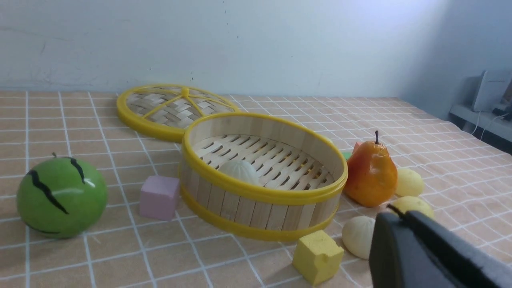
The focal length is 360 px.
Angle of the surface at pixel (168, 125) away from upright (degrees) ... 78
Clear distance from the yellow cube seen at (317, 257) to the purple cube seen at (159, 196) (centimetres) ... 13.5
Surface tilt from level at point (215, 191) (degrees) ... 88
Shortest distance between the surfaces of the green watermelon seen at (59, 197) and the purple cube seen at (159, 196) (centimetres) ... 4.0
